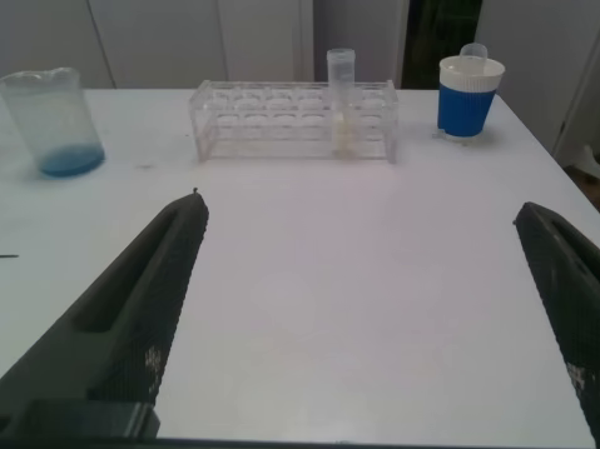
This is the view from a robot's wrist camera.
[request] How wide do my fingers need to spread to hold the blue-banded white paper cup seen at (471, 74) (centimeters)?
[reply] 6.3 centimeters.
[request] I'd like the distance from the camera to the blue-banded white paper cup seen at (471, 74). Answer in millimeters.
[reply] 491 millimeters.
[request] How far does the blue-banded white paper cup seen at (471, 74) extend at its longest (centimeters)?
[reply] 9.8 centimeters.
